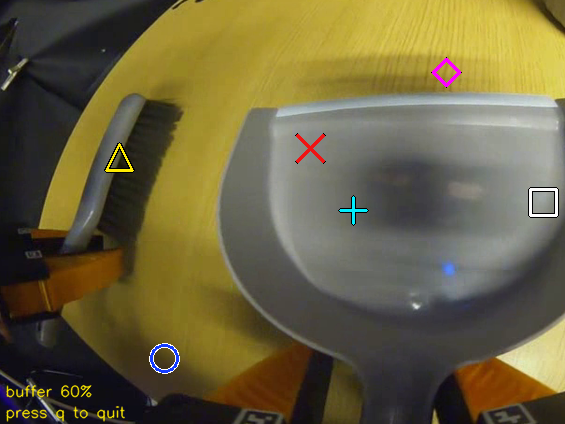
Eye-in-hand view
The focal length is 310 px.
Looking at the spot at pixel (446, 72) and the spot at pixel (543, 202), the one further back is the spot at pixel (446, 72).
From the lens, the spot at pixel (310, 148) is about 183 millimetres away.
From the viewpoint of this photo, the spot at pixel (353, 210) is 167 millimetres away.
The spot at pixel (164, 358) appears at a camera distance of 227 millimetres.
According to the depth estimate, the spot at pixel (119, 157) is 245 millimetres from the camera.
